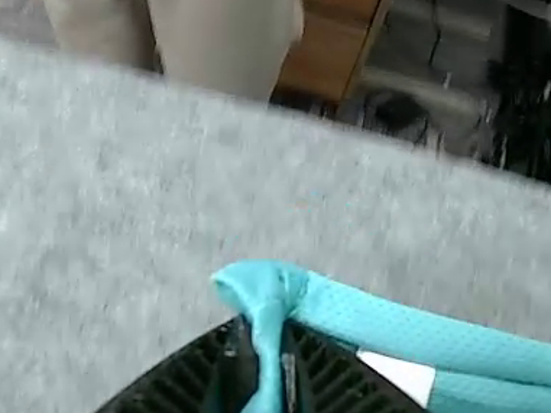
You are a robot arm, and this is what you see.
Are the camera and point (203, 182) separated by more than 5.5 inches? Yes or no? yes
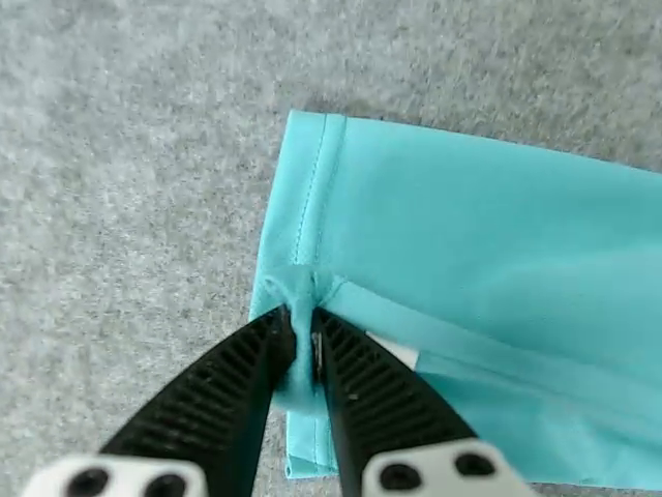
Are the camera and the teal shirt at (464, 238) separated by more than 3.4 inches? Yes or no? yes
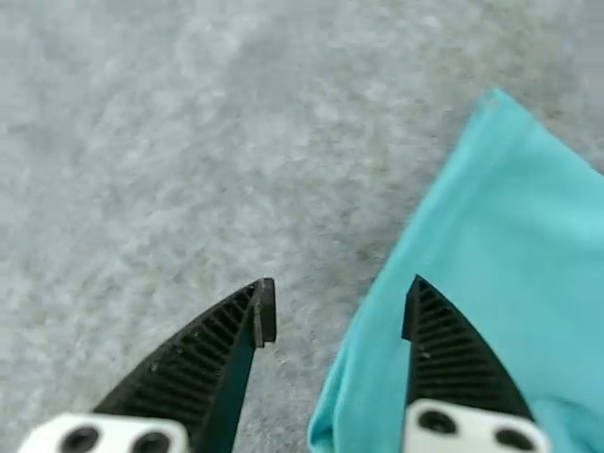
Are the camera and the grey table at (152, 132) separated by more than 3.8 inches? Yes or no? yes
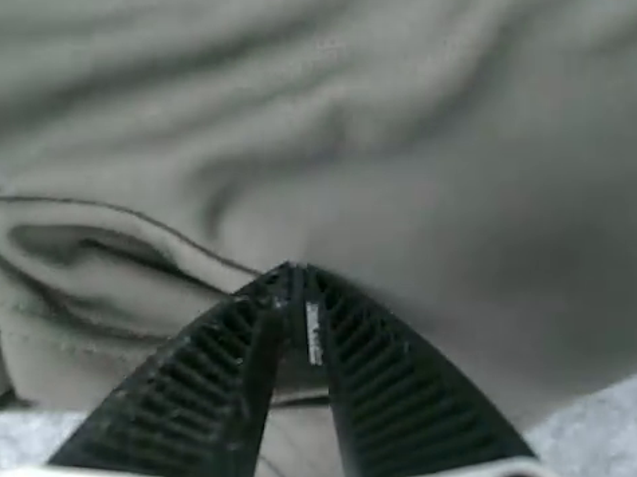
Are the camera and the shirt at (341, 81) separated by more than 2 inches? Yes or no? yes
